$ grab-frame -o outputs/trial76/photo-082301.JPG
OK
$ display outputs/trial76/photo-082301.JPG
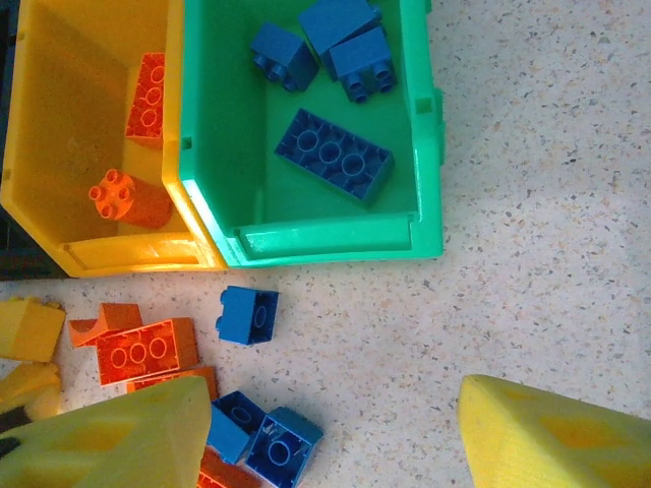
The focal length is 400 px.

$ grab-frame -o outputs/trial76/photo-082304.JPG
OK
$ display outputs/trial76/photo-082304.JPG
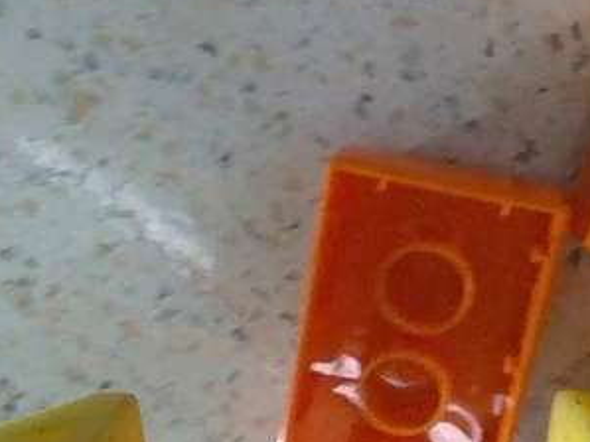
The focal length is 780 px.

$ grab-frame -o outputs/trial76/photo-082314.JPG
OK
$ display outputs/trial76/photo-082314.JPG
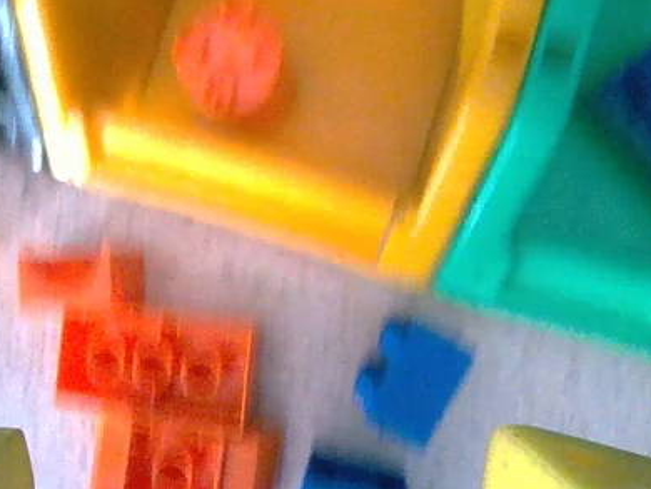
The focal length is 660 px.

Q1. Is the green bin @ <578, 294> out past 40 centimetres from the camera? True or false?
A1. false

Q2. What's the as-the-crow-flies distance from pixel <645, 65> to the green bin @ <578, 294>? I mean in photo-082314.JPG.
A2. 7.1 centimetres

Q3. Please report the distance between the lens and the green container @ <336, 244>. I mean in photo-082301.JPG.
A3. 20.7 centimetres

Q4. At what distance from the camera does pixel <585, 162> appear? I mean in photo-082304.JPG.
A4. 10.6 centimetres

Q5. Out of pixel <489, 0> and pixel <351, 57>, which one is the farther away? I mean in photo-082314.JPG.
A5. pixel <351, 57>

